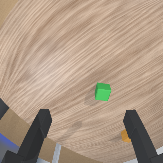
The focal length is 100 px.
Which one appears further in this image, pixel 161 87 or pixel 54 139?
pixel 54 139

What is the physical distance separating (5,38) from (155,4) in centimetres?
28.9

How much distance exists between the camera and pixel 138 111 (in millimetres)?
206

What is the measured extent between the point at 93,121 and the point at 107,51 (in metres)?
0.170

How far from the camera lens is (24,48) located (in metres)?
0.155

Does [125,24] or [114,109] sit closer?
[125,24]

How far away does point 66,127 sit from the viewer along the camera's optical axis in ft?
0.830

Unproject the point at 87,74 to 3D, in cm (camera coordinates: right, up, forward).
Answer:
(1.0, 1.2, 17.1)

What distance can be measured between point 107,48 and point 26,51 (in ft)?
0.470

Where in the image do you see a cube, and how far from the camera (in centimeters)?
[102,91], 15.7 centimeters

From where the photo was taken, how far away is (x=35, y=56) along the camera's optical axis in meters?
0.162

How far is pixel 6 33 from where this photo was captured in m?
0.140

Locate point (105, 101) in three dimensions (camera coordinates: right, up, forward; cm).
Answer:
(5.0, -4.3, 19.7)

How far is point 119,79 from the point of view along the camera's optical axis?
6.66 inches

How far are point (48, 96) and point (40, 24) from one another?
14.2cm

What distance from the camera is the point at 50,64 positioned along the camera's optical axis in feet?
0.547

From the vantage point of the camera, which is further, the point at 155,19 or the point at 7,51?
the point at 7,51

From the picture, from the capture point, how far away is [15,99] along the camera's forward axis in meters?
0.220
